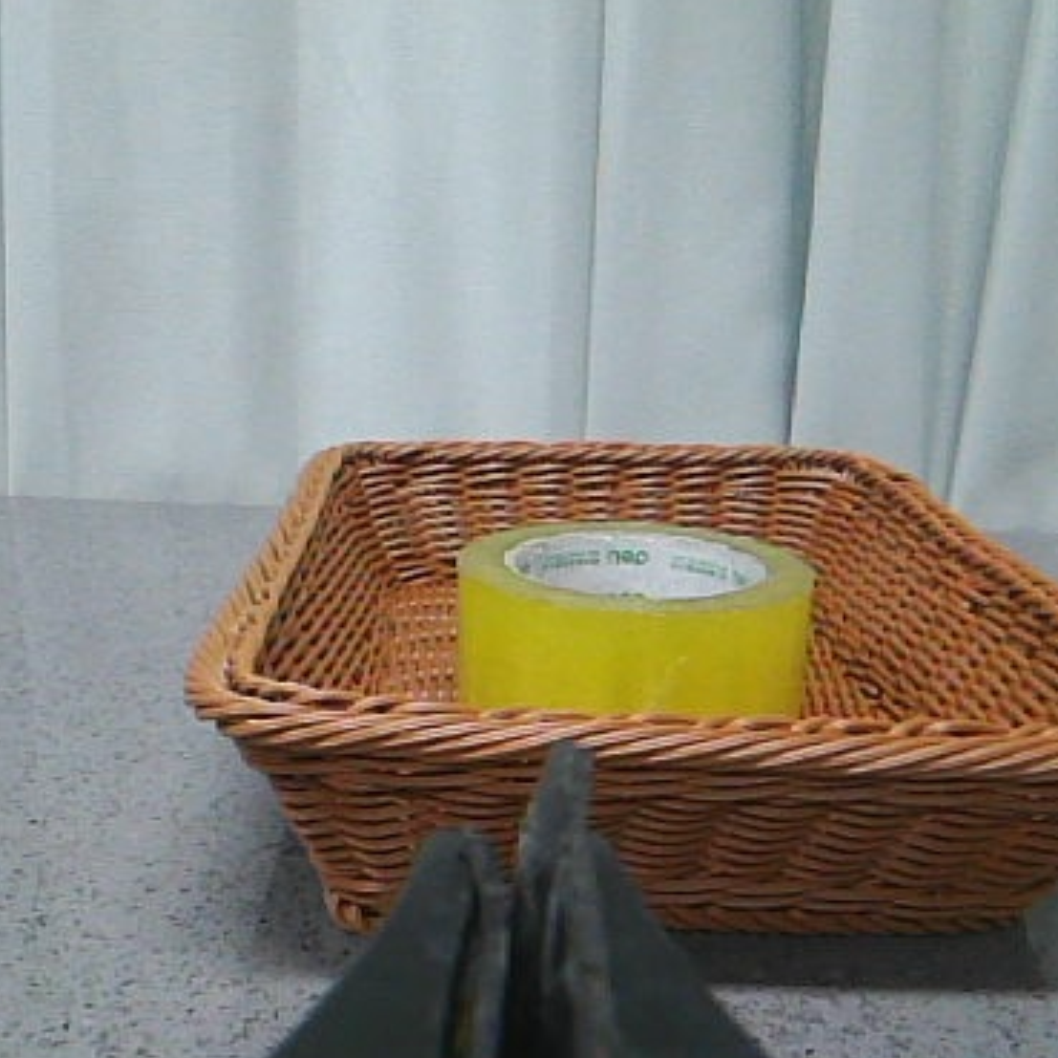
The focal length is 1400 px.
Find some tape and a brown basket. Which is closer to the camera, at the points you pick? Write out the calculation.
Tape: at (580, 615), depth ≈ 39.1 cm
Brown basket: at (804, 830), depth ≈ 31.5 cm
Compare the depths: 31.5 < 39.1
Closer: brown basket
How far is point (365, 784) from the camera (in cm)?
31.3
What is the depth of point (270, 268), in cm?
75.3
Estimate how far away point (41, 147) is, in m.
0.729
